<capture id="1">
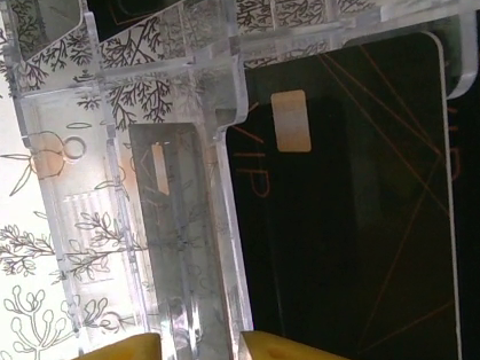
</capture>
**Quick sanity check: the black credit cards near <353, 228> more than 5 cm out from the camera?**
Yes.

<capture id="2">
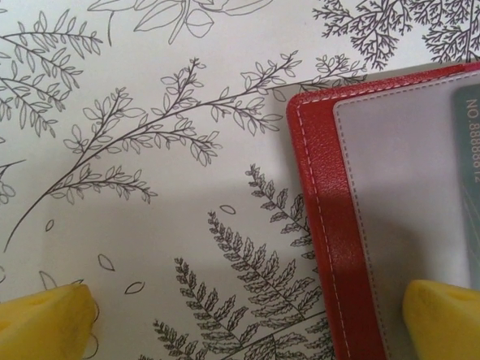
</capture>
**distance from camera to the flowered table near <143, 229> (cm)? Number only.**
10.2

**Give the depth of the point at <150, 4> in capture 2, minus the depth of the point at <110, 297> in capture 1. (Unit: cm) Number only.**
-4.5

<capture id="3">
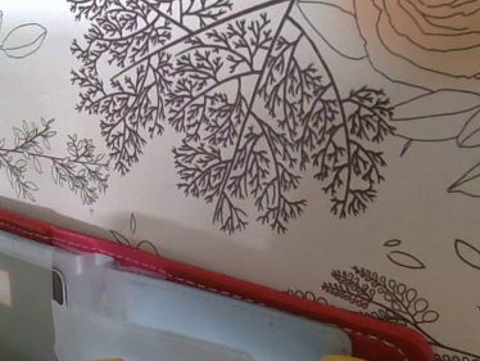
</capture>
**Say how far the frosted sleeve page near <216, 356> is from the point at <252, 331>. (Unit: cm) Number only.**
1.1

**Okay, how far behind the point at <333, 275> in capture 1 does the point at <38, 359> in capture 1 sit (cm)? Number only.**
6.6

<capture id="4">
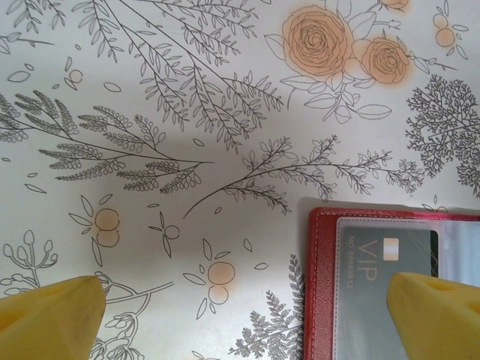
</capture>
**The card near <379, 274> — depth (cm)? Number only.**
14.6

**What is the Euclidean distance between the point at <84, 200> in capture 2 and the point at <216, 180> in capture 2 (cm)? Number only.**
4.3

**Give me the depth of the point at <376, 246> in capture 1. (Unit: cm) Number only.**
7.9

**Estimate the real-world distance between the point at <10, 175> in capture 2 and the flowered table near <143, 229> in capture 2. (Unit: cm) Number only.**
4.8

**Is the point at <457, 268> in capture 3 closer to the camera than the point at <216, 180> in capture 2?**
Yes.

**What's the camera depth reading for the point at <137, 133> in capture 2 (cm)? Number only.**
10.4

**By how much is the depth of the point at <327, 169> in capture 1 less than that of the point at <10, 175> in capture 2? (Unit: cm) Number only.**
2.2

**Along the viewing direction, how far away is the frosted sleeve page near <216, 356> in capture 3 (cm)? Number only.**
10.6

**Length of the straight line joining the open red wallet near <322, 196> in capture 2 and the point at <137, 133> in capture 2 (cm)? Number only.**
6.2

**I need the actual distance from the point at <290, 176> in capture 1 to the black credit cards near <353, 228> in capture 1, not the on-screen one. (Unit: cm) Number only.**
1.5

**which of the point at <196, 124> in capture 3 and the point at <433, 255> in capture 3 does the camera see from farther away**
point at <196, 124> in capture 3

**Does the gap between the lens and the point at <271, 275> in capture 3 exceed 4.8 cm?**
Yes.

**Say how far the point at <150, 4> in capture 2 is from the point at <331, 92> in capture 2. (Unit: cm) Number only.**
6.7

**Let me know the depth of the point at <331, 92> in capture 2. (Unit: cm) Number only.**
9.5

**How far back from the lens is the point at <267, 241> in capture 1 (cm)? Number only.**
9.5

